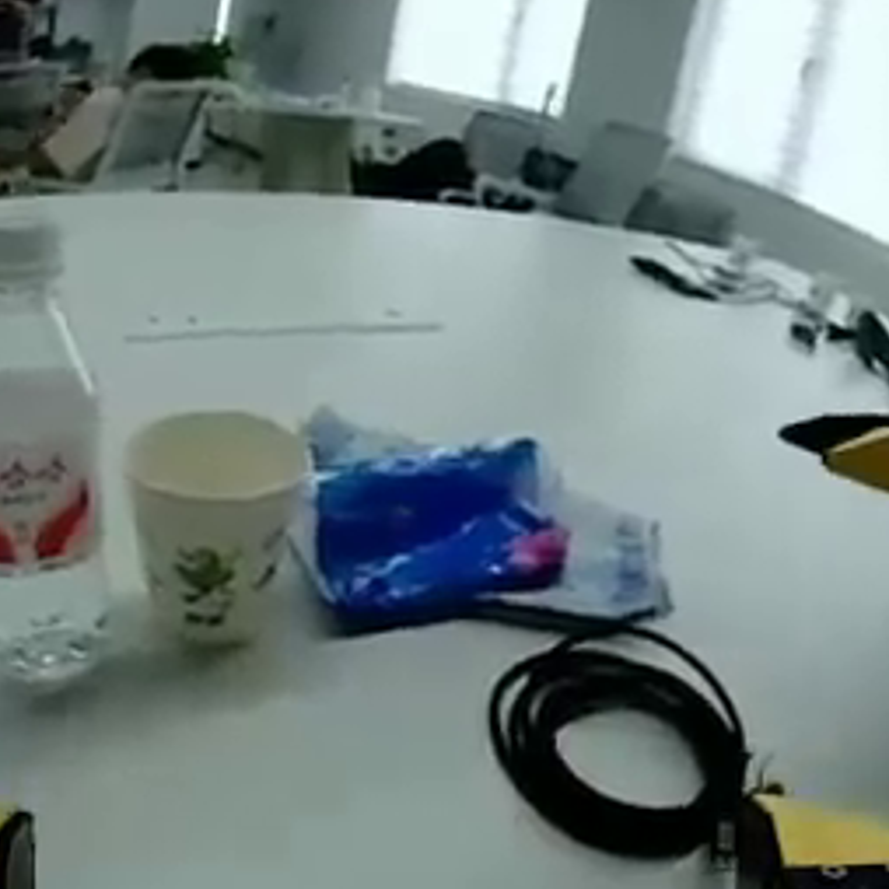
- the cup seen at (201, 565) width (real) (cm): 5.6
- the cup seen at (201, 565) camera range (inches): 10.9
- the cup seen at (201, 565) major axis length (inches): 3.9
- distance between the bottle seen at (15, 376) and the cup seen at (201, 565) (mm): 105
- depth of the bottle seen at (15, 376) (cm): 20.6
